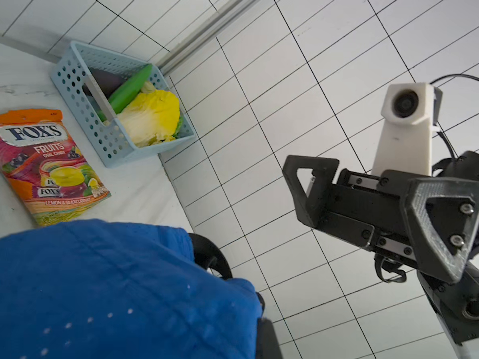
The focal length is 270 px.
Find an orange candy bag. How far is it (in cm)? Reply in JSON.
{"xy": [43, 161], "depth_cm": 37.5}
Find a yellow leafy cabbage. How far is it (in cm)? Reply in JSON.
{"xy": [151, 115], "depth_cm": 57.7}
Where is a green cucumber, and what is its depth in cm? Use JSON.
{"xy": [130, 88], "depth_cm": 60.7}
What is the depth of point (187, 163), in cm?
76.2
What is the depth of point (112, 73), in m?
0.610
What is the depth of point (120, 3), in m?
0.529
